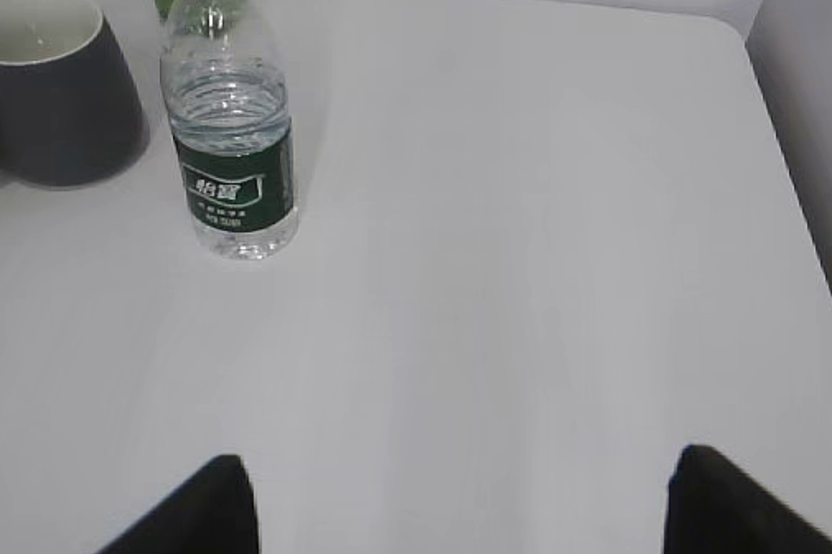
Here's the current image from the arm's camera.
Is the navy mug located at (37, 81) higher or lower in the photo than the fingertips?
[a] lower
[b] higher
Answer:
b
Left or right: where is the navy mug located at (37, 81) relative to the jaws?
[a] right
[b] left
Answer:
b
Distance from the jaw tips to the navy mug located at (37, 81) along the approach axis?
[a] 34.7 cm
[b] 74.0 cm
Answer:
a
